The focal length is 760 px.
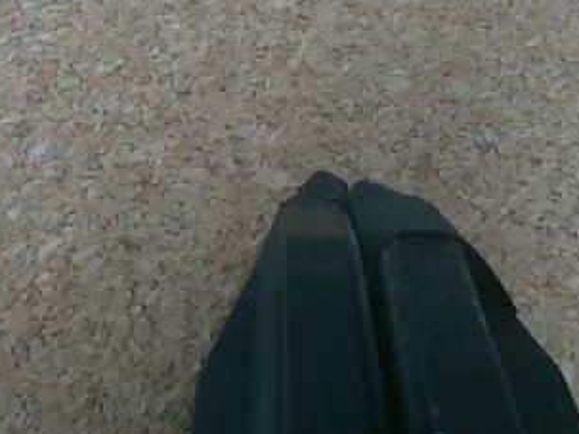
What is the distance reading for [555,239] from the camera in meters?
0.105

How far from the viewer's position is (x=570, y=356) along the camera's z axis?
0.099 m

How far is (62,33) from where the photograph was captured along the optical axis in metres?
0.118

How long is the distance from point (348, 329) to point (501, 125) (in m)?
0.058

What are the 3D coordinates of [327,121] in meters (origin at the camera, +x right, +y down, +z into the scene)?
(0.006, -0.014, 0.112)

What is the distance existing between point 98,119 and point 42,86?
0.43 inches

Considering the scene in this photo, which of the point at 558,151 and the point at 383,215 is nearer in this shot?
the point at 383,215

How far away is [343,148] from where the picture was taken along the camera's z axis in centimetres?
11.0

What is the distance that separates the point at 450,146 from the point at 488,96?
0.011m

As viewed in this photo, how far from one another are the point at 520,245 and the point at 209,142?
0.152 ft

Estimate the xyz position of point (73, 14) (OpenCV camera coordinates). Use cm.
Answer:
(-3.5, -3.3, 12.0)

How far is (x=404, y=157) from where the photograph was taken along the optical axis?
0.110m

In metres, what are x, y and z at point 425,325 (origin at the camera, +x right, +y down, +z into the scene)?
(0.012, 0.009, 0.066)

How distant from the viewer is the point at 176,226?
0.346 ft

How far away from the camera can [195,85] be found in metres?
0.115

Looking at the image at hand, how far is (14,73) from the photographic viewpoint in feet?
0.378

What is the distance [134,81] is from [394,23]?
0.139 feet

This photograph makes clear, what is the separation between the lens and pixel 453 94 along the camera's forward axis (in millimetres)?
114

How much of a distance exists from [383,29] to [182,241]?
0.047 meters
